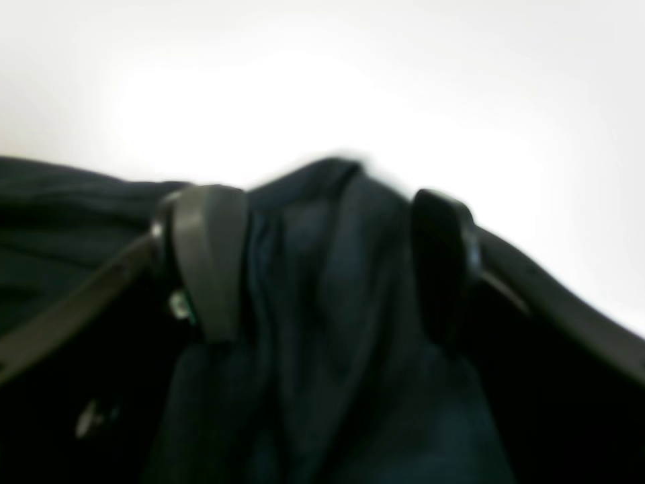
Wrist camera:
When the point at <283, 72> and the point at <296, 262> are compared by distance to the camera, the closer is the point at <296, 262>.
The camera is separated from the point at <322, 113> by 13.8 cm.
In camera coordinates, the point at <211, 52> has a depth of 14.2 cm.
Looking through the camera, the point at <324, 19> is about 14.2 cm away.
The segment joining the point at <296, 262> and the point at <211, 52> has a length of 9.1 cm.
